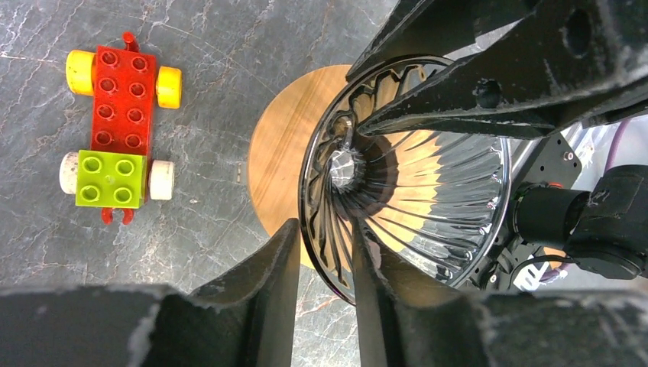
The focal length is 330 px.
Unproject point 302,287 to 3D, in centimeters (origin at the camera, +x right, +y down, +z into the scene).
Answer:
(-2.3, 8.9, 28.5)

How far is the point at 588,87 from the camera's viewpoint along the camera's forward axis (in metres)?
0.06

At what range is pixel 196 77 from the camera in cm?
24.4

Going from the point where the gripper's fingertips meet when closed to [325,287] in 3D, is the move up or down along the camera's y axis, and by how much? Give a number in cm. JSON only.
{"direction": "down", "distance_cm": 7.3}

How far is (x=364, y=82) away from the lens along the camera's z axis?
0.15 metres

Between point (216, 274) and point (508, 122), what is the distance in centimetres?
22.7

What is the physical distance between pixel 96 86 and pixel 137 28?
0.06 meters

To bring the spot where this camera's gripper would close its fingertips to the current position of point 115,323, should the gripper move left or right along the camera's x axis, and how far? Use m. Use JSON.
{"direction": "left", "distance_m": 0.019}

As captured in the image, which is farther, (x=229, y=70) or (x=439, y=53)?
(x=229, y=70)

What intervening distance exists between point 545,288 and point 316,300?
0.29m

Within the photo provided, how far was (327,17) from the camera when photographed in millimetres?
277

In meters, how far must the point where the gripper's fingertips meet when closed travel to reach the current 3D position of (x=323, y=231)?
0.007

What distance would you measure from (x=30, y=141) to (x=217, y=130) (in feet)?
0.38

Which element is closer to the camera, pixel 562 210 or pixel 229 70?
pixel 229 70

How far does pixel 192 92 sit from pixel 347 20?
0.471ft

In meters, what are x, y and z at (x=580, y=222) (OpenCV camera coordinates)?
(0.212, 0.032, 0.276)

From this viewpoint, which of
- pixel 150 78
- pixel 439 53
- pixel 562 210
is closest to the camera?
pixel 439 53

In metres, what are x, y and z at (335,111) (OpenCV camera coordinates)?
(0.003, -0.032, 0.143)

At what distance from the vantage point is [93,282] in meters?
0.23

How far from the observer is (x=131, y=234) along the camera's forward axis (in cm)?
23.5

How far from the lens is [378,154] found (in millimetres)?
188

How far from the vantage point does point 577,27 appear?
0.205 feet

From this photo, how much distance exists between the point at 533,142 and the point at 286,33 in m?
0.30

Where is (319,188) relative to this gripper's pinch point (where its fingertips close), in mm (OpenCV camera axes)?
(-3, -17, 4)

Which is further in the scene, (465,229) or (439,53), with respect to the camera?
(465,229)

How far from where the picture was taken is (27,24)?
0.21m

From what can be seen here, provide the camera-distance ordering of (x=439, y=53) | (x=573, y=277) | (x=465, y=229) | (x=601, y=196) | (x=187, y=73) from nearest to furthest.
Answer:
1. (x=439, y=53)
2. (x=465, y=229)
3. (x=187, y=73)
4. (x=601, y=196)
5. (x=573, y=277)
